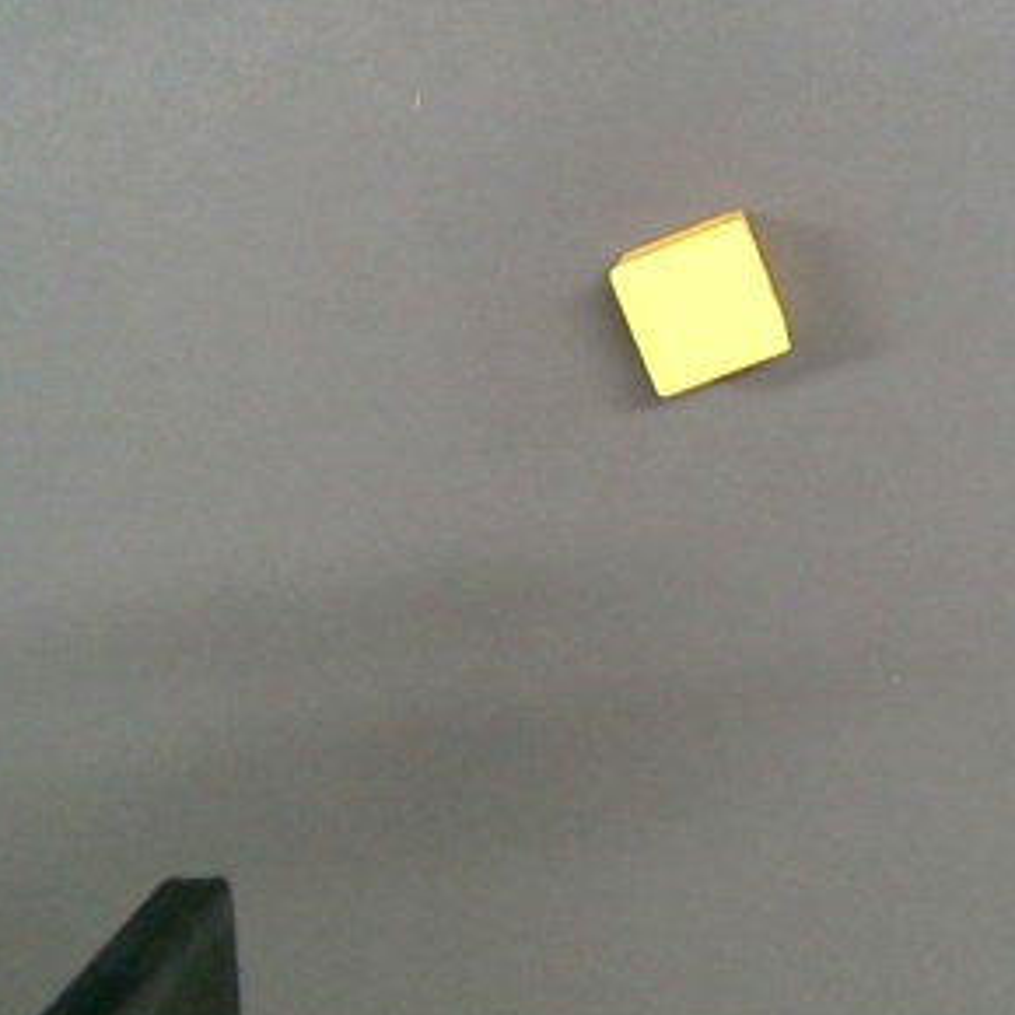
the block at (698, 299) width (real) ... 5.2 centimeters
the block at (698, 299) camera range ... 47.9 centimeters
